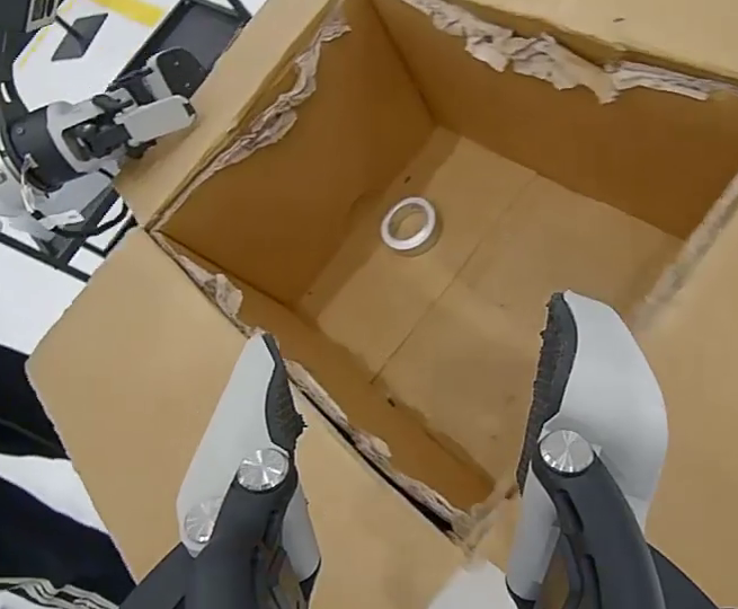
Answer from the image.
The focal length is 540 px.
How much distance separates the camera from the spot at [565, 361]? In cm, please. Judging by eye, the spot at [565, 361] is 9.7 cm from the camera.
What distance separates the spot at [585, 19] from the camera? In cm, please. The camera sees the spot at [585, 19] at a depth of 27.0 cm.
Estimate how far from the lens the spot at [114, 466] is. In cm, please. Seen from the camera, the spot at [114, 466] lies at a depth of 30.2 cm.
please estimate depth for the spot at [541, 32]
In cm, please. The photo places the spot at [541, 32] at a depth of 28.7 cm.
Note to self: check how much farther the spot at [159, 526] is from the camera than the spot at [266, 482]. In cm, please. Compared with the spot at [266, 482], the spot at [159, 526] is farther from the lens by 18.5 cm.
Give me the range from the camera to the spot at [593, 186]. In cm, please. The distance from the camera to the spot at [593, 186] is 38.4 cm.
